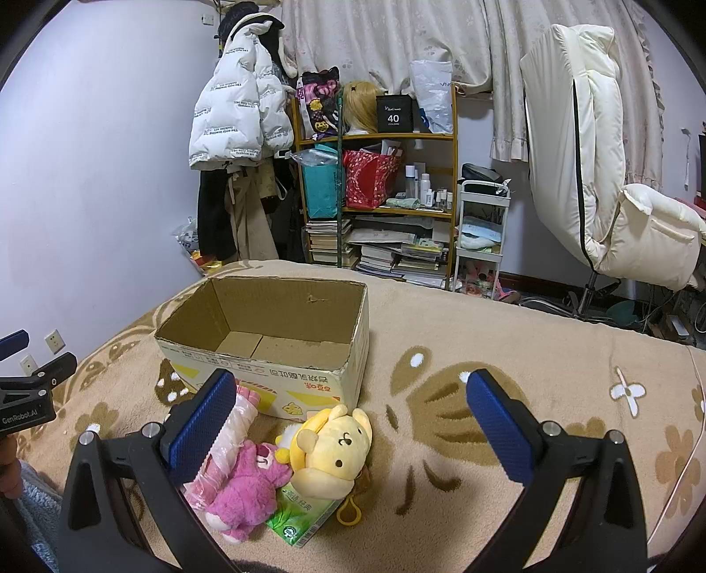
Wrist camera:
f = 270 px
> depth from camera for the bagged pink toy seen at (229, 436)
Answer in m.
approx. 0.193 meters
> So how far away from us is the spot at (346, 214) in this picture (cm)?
approx. 120.8 centimeters
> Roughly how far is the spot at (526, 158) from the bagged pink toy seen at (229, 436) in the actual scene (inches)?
approx. 47.2 inches
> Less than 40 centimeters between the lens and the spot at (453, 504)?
yes
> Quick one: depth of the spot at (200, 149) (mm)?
approx. 794 millimeters
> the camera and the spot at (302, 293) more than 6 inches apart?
yes
